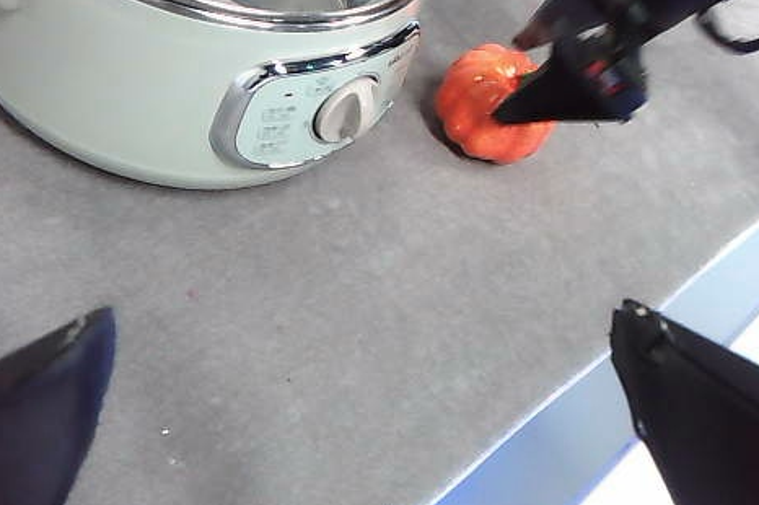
Robot self-check: advance 28 inches in gripper direction; still short of the orange pumpkin @ (x=487, y=72)? nope
Left of the end effector or right of it, where's the orange pumpkin @ (x=487, y=72)? right
